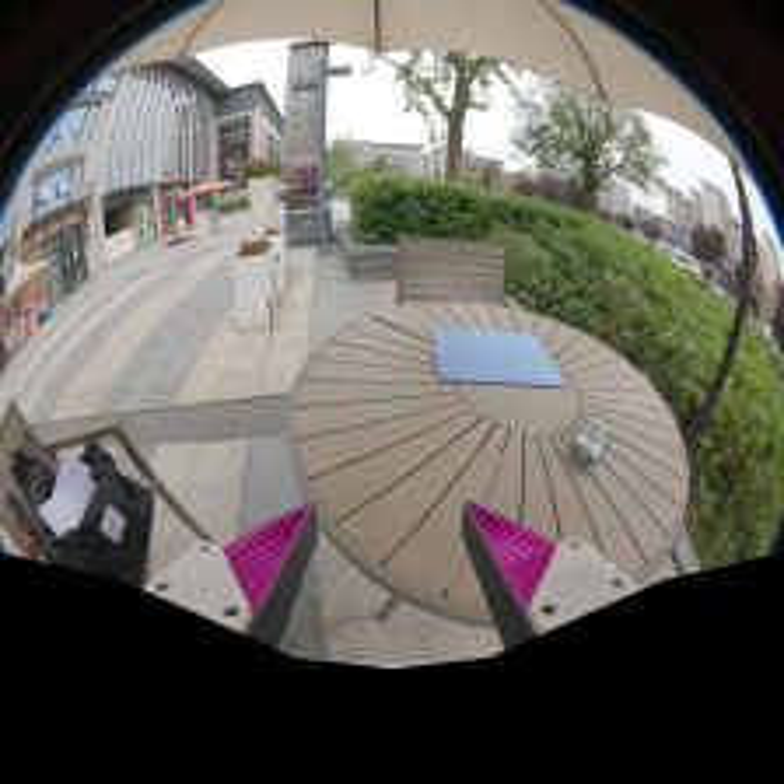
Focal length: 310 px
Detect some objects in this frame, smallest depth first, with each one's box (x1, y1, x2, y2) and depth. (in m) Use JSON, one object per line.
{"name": "small glass jar", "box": [570, 424, 609, 466], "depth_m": 0.363}
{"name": "blue rectangular mat", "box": [434, 326, 564, 388], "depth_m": 0.547}
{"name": "brown wooden chair", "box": [396, 238, 508, 304], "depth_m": 1.212}
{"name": "white planter", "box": [231, 248, 276, 332], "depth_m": 2.085}
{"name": "white planter", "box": [270, 231, 290, 312], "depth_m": 2.809}
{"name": "white planter", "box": [248, 175, 276, 238], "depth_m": 4.031}
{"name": "green tree", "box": [326, 136, 354, 189], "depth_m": 4.170}
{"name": "white planter", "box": [192, 214, 210, 238], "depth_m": 5.699}

